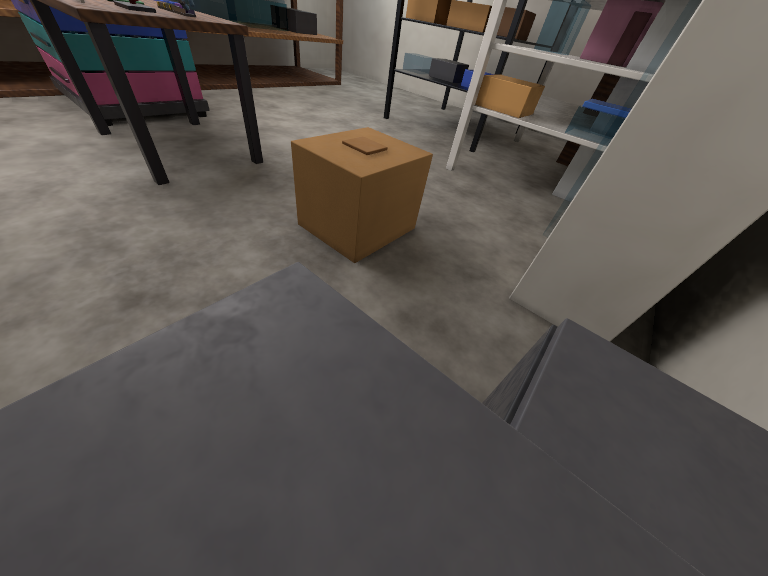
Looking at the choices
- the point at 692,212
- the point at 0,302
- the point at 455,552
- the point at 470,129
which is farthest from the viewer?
the point at 470,129

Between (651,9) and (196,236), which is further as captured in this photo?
(651,9)

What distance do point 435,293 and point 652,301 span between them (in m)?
0.750

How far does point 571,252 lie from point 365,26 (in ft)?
18.648

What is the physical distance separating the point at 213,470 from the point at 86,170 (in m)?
2.215

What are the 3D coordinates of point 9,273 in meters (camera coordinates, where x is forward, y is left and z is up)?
(1.029, 1.375, 0.053)

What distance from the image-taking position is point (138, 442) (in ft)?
0.825

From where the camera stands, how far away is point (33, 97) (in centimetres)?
226.2

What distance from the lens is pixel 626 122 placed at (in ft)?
2.608

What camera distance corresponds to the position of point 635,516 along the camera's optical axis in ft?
1.151

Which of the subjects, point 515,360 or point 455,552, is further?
point 515,360

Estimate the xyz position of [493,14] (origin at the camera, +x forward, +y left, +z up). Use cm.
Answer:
(172.2, -67.3, 168.1)

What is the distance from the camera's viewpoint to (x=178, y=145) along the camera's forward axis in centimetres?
199.7

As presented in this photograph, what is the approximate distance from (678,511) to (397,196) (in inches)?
48.22

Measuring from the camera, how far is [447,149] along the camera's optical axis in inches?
109.39

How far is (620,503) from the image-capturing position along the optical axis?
0.359 metres

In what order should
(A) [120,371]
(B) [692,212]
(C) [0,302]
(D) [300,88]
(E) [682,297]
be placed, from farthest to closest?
(D) [300,88] > (E) [682,297] > (C) [0,302] > (B) [692,212] > (A) [120,371]

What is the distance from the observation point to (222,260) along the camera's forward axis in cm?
123.0

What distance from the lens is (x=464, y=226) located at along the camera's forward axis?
5.694 ft

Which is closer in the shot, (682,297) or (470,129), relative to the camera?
(682,297)

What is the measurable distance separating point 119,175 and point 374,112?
2732 mm

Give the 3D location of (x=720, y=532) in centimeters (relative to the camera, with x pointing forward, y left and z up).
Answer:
(35.1, -42.2, -30.6)

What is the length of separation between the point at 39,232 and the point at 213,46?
13.796 ft
